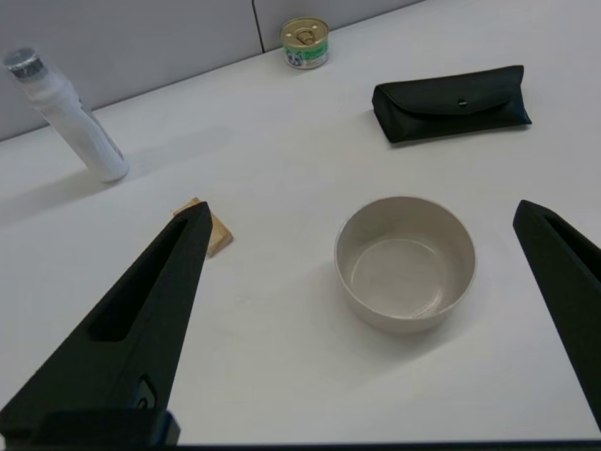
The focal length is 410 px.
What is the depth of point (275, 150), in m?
0.466
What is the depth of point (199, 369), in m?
0.339
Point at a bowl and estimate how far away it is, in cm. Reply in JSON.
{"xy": [405, 254], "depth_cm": 37.9}
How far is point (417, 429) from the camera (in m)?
0.306
